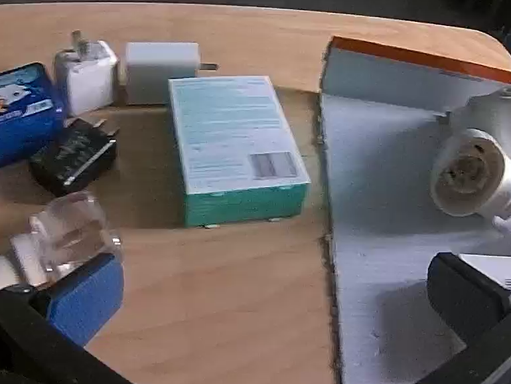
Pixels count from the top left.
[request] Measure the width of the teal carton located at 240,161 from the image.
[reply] 6.7 centimeters
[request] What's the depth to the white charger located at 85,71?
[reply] 29.2 centimeters
